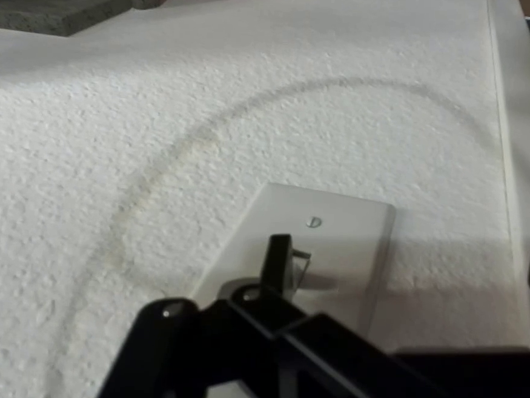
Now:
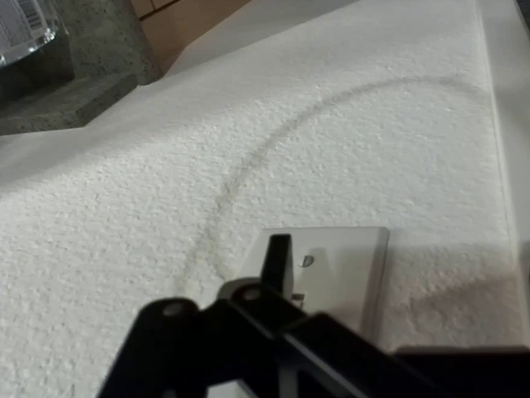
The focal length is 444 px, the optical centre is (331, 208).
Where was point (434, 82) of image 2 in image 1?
[444, 78]
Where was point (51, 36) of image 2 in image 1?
out of view
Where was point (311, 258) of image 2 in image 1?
[319, 220]
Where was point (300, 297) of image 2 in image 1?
[305, 256]
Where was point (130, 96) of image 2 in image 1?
[122, 17]
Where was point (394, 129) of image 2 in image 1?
[404, 114]
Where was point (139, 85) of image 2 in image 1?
[134, 8]
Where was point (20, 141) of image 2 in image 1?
out of view
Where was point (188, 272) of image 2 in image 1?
[185, 209]
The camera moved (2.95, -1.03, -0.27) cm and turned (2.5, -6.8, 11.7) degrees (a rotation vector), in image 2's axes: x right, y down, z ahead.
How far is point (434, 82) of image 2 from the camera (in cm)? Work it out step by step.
Same point in image 1: (444, 78)
Lens distortion: small
With the camera's turn undone = (444, 78) rotated by (-2.5, 6.8, -11.7) degrees = (472, 69)
Disparity in x = 472 - 434 = 38 px
Pixels from centre = 472 - 331 = 141 px
Depth = (focal length * move right - pixels from centre * move ahead) / disparity = (444 * 2.95 - 141 * (-0.27)) / 38 = (1309.8 - (-38.07)) / 38 = 1347.87 / 38 = 35.5 cm
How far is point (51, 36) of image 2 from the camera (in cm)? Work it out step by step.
Same point in image 1: out of view, so can't triangulate
Depth by eye: about 47.6 cm
